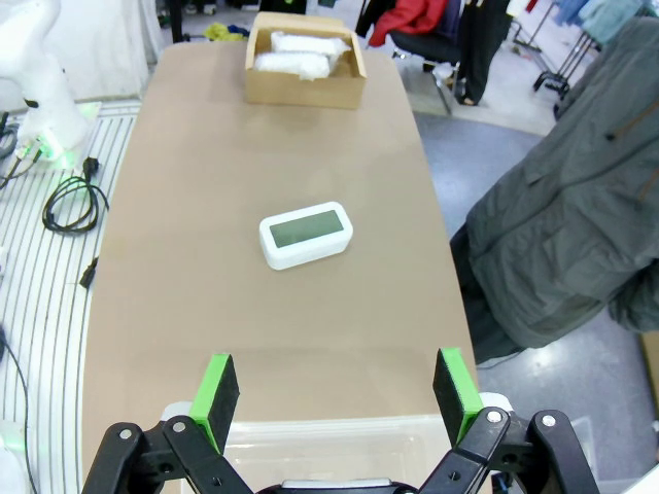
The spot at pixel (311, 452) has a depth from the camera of 0.45 m.
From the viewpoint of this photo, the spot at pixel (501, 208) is 0.70 m away.
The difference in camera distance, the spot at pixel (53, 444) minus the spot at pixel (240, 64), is -0.31 m.
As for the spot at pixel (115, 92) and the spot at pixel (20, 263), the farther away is the spot at pixel (115, 92).
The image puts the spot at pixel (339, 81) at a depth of 0.70 m.
